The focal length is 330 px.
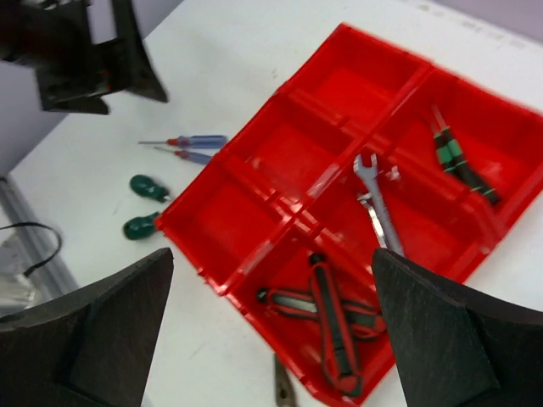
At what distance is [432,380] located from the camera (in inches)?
3.69

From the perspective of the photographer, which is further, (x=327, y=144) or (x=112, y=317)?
(x=327, y=144)

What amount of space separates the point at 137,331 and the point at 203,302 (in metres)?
0.351

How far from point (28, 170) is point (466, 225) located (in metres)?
0.729

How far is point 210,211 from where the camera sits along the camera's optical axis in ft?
1.595

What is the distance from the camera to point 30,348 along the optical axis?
0.207 ft

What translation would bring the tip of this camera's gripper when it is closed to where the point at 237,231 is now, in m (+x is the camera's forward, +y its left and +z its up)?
(0.315, 0.052, -0.013)

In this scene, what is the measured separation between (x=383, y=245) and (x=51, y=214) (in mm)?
547

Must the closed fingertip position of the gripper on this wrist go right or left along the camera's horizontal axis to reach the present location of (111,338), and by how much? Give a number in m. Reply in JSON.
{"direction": "left", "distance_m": 0.044}

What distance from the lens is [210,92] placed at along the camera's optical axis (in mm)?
566

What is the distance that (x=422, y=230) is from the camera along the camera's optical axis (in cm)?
40.0

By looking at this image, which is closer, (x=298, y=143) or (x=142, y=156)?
(x=298, y=143)

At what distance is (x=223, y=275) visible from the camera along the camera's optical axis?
1.342ft

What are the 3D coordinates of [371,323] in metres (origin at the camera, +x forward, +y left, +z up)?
(0.365, -0.105, -0.129)

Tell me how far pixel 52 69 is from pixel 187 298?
30.7 cm

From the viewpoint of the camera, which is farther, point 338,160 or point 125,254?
point 125,254

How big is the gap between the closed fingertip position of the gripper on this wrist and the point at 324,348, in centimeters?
23.3

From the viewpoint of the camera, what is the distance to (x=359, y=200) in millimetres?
433

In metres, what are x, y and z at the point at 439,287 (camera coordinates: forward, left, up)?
(0.095, -0.047, -0.023)

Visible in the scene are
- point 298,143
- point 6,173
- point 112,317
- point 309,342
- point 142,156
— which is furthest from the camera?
point 6,173

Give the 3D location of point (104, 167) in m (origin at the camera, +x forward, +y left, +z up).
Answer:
(0.574, 0.296, 0.067)

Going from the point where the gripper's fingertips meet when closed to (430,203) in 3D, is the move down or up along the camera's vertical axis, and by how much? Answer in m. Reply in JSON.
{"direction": "up", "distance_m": 0.026}

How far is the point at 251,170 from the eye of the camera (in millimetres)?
403

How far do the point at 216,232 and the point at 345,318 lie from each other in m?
0.213

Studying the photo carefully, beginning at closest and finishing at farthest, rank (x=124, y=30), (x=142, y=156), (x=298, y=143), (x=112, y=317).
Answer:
(x=112, y=317) < (x=124, y=30) < (x=298, y=143) < (x=142, y=156)

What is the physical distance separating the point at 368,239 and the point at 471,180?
5.31 inches

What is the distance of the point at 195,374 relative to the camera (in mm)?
418
